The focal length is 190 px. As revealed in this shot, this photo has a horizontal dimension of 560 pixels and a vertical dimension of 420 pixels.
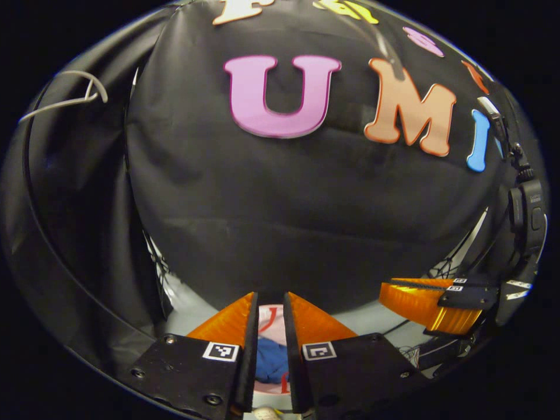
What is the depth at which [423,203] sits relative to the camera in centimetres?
51.5

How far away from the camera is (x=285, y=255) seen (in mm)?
592

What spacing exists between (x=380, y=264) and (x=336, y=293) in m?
0.218

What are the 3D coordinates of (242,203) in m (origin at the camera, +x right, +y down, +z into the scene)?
(-0.108, -0.020, 0.534)

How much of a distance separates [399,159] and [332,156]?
0.691ft

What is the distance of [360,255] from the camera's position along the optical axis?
591 mm

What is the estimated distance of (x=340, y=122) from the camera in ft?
1.364

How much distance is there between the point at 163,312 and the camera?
62.4 centimetres

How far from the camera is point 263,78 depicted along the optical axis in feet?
1.201

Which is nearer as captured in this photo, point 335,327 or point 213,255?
point 335,327

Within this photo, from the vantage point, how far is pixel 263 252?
58.9cm

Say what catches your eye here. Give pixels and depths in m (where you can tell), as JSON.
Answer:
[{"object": "hamper", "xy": [276, 313]}, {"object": "square black-and-white coded tag", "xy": [221, 351], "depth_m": 0.058}, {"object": "blue cloth", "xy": [270, 358]}]

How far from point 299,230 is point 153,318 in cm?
78.1

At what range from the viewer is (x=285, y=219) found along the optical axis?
54.7cm

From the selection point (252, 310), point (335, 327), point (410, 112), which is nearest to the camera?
point (335, 327)

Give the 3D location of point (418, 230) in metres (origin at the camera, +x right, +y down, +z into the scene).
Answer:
(0.509, 0.082, 0.544)

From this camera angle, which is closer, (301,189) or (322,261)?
(301,189)

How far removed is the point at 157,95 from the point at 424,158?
2.823 ft
